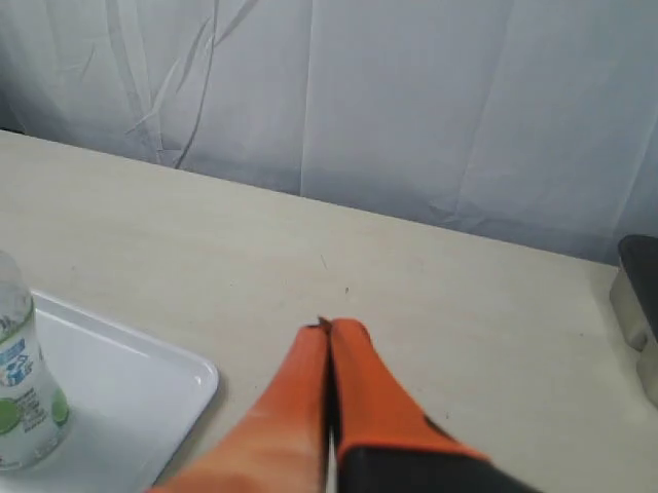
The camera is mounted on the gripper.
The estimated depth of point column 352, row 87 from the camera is 702 mm.
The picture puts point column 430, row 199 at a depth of 770 mm.
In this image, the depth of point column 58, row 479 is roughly 400 mm.
